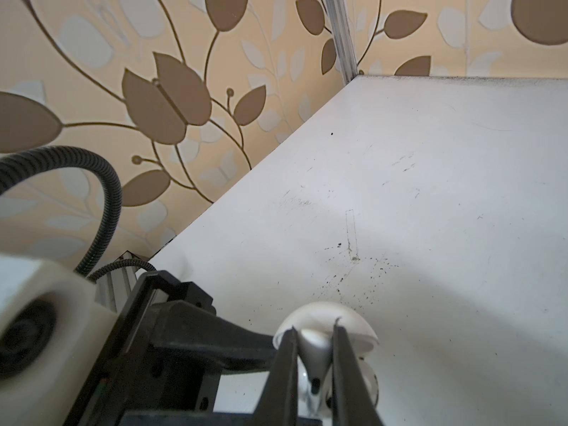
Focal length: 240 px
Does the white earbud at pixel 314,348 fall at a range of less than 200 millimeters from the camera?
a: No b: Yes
b
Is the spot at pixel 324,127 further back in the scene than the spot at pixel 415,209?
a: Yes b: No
a
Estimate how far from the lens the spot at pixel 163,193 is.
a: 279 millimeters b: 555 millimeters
b
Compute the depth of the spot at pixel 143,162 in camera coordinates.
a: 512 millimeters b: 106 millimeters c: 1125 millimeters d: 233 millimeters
a
